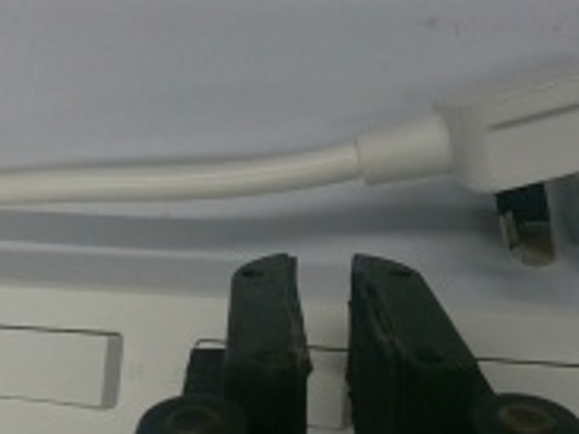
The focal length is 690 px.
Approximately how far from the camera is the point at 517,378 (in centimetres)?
11.6

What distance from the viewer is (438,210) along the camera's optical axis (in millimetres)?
148

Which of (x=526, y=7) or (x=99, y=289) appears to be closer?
(x=99, y=289)

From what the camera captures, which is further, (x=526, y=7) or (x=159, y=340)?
(x=526, y=7)

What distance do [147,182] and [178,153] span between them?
0.93 inches

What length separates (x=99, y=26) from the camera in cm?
16.9

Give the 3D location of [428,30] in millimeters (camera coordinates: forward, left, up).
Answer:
(157, -30, 41)

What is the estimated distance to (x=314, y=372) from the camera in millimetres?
106

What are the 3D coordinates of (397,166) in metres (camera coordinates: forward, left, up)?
(0.130, -0.020, 0.009)

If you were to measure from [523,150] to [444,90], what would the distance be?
1.63 inches

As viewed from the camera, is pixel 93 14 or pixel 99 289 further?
pixel 93 14

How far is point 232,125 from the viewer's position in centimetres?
15.9

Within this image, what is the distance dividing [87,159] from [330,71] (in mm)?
60

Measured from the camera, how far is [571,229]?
0.471ft

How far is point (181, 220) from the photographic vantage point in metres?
0.16

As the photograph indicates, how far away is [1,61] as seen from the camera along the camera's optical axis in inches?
6.76

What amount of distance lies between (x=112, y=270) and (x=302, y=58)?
65 mm

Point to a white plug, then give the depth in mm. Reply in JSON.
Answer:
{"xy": [555, 121], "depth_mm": 114}
